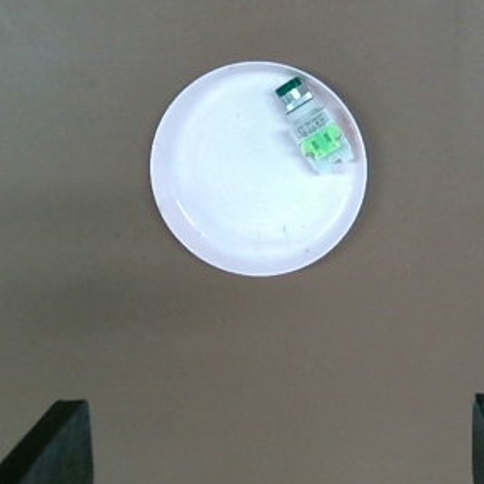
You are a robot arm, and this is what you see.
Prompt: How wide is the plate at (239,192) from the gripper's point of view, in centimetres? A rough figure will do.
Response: Edge to edge, the plate at (239,192) spans 19 centimetres.

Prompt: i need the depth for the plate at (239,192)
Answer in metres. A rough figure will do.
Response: In this image, the depth of the plate at (239,192) is roughly 0.57 metres.

